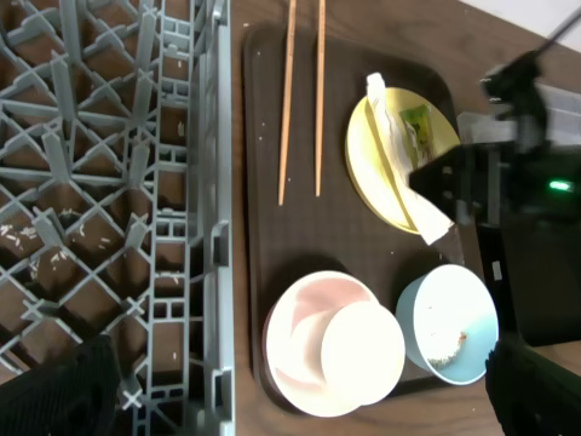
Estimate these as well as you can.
required fingertip move to reach the thin wooden chopstick at (289,85) = left: 16 millimeters; up: 14 millimeters; forward: 378 millimeters
forward gap from the gripper tips along the tool axis to the light blue bowl at (450,290) = 292 millimeters
lateral correction for the yellow plate at (362,151) = right
the yellow plate at (362,151) camera depth = 460 millimeters
L/R offset from the jaws to the light blue bowl at (450,290) = right: 165 millimeters
